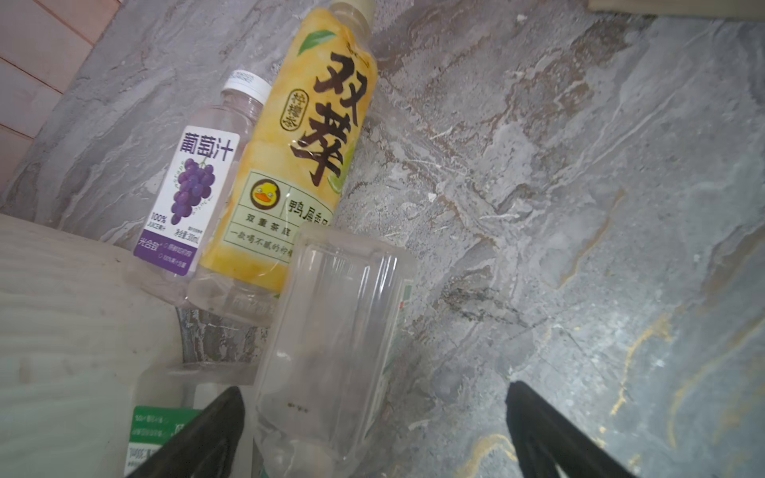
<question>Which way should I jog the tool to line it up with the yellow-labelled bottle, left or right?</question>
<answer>Left.</answer>
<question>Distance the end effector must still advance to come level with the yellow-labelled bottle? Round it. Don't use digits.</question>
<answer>Four inches.</answer>
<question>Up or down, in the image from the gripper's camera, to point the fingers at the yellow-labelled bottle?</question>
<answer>Up.</answer>
